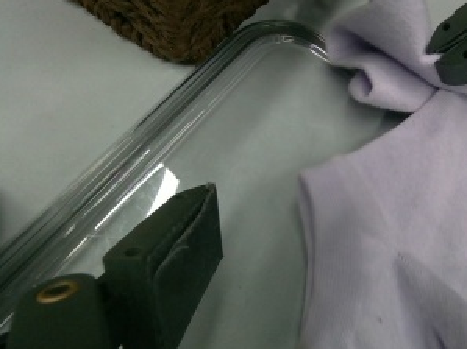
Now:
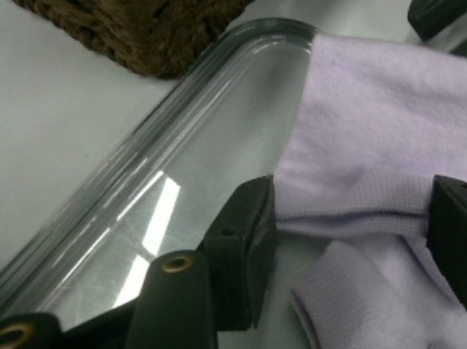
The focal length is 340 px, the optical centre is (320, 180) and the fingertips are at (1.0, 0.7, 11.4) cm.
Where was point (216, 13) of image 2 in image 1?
[233, 11]
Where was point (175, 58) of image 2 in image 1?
[196, 46]
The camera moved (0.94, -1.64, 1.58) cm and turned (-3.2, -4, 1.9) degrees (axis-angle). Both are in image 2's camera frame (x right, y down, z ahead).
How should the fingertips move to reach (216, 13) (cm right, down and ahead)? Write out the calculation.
Match in image 1: (233, 11)
Lens distortion: small
Corrected for the turn = (233, 11) rotated by (3.2, 4, -1.9) degrees = (250, -8)
Disparity in x = 250 - 216 = 34 px
Pixels from centre = 250 - 320 = -70 px
Depth = (focal length * move right - pixels from centre * move ahead) / disparity = (340 * 0.94 - (-70) * 1.58) / 34 = (319.6 - (-110.6)) / 34 = 430.2 / 34 = 12.7 cm
Right of the camera = (x - centre x) * depth / focal length = (216 - 320) * 12.7 / 340 = -3.9 cm
Down from the camera = (y - centre y) * depth / focal length = (13 - 180) * 12.7 / 340 = -6.2 cm
Offset = (right, down, depth) - fingertips = (-3.9, -6.2, 12.7) - (1.0, 0.7, 11.4) = (-4.9, -6.9, 1.3) cm
If I closed now, would that point be between the fingertips? no
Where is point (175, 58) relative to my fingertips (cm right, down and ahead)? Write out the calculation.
Match in image 1: (196, 46)
Lens distortion: small
Corrected for the turn = (196, 46) rotated by (3.2, 4, -1.9) degrees = (215, 31)
Disparity in x = 215 - 175 = 40 px
Pixels from centre = 215 - 320 = -105 px
Depth = (focal length * move right - pixels from centre * move ahead) / disparity = (340 * 0.94 - (-105) * 1.58) / 40 = (319.6 - (-165.9)) / 40 = 485.5 / 40 = 12.1 cm
Right of the camera = (x - centre x) * depth / focal length = (175 - 320) * 12.1 / 340 = -5.2 cm
Down from the camera = (y - centre y) * depth / focal length = (58 - 180) * 12.1 / 340 = -4.3 cm
Offset = (right, down, depth) - fingertips = (-5.2, -4.3, 12.1) - (1.0, 0.7, 11.4) = (-6.2, -5.0, 0.7) cm
If I closed now, would that point be between the fingertips? no
